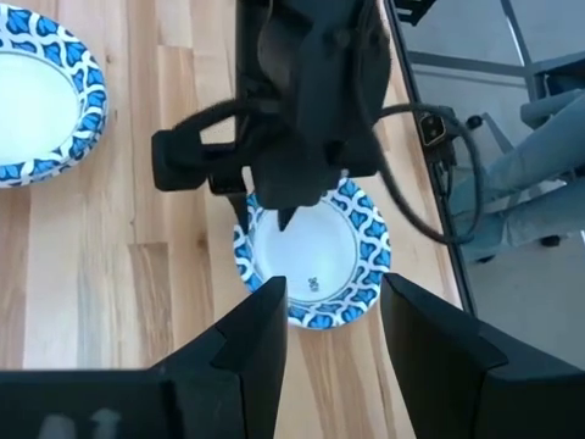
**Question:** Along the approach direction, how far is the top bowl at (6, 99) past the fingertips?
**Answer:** 32.0 centimeters

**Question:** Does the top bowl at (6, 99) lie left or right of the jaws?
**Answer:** left

